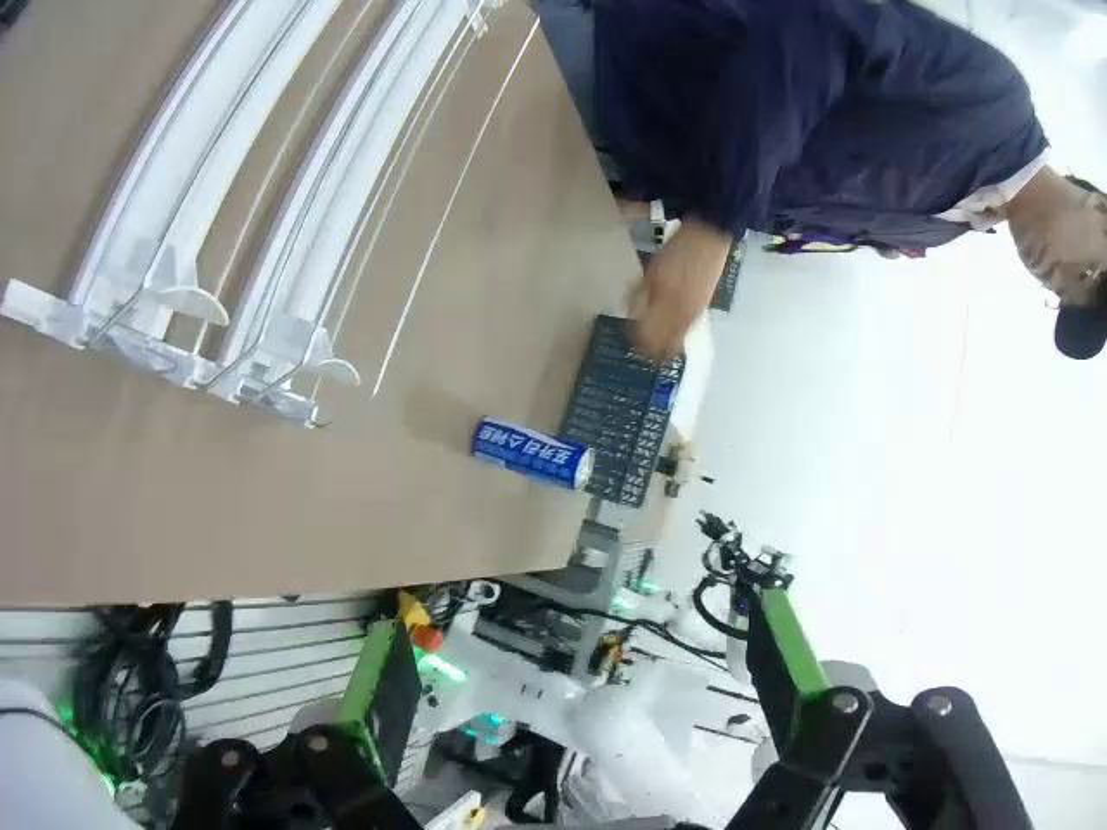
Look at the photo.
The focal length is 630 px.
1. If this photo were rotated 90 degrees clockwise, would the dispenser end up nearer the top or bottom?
top
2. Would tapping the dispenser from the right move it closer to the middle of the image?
no
